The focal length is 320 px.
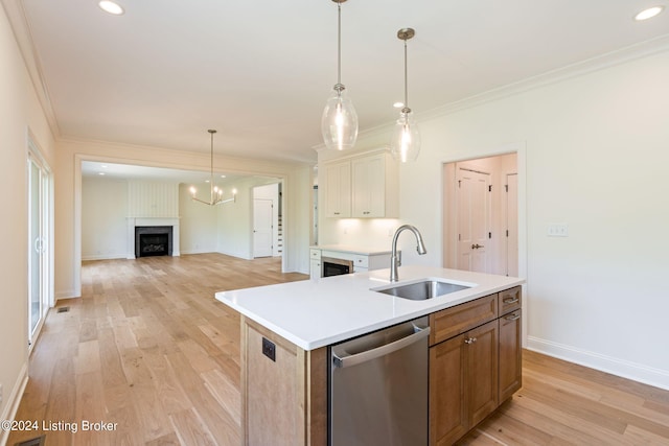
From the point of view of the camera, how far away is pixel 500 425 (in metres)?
2.02

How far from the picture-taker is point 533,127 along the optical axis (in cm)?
319

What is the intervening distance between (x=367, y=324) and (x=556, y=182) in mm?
2751

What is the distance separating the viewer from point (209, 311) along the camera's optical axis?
4496mm

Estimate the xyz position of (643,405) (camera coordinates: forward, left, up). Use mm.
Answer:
(2240, -2178, -1290)

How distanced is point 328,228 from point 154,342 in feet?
10.7

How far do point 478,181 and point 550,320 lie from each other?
2251mm

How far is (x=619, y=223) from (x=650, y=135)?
2.40 ft

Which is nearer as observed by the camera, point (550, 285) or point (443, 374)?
point (443, 374)

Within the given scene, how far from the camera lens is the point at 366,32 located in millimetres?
2348

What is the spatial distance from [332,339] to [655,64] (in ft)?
11.0

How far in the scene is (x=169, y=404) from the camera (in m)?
2.26

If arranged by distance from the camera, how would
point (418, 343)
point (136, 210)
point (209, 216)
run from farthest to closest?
1. point (209, 216)
2. point (136, 210)
3. point (418, 343)

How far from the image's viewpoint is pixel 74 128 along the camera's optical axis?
475cm

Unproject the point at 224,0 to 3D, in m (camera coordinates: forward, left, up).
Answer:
(2.00, 0.70, 1.40)

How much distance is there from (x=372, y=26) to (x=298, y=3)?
56 centimetres

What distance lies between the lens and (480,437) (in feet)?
6.30

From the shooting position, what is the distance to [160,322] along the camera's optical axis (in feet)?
13.3

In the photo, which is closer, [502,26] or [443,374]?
[443,374]

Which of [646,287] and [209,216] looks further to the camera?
[209,216]

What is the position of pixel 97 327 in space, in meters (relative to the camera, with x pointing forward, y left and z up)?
(3.84, 2.86, -1.26)

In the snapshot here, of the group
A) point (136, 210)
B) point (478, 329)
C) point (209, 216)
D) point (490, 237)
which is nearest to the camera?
point (478, 329)

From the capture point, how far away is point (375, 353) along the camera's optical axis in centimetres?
131
